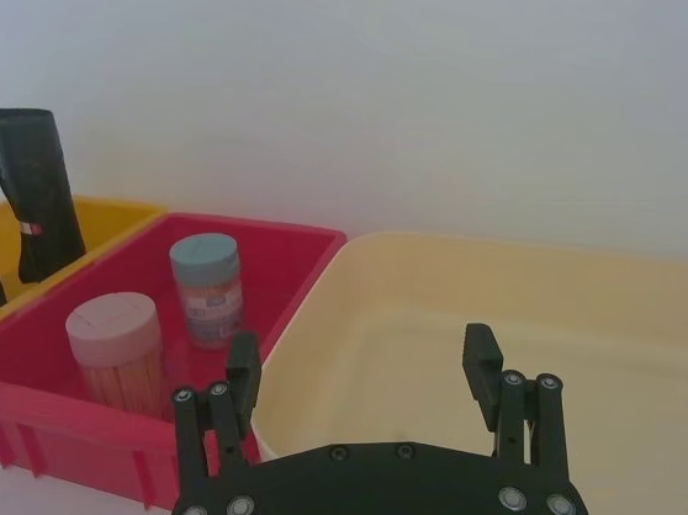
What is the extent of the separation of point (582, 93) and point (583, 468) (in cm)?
25.9

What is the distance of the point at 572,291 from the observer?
387mm

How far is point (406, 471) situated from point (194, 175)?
1.411 ft

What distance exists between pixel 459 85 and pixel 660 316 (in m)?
0.238

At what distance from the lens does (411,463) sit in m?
0.112

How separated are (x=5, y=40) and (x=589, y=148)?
554 mm

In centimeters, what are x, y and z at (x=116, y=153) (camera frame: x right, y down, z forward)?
(-23.7, -10.9, 50.1)

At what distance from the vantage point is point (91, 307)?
289 mm

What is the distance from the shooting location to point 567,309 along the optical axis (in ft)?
1.288

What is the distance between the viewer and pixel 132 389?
28.5cm

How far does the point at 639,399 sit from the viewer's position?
334 mm

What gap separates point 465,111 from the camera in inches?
15.07

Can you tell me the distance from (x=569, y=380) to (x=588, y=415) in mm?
35

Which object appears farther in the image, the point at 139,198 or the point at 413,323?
the point at 139,198

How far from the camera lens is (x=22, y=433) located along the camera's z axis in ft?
0.815

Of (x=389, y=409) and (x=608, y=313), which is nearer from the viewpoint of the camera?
(x=389, y=409)

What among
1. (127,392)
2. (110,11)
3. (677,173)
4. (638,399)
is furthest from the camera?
(110,11)

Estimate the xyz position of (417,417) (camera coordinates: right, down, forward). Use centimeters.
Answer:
(5.0, 10.8, 32.9)

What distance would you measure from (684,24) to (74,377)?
0.489 metres

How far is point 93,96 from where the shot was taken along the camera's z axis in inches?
18.72

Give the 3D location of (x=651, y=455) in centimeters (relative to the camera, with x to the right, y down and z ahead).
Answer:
(18.8, 12.1, 29.5)

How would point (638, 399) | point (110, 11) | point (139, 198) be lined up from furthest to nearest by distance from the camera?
point (139, 198) → point (110, 11) → point (638, 399)

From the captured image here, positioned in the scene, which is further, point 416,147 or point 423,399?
point 416,147
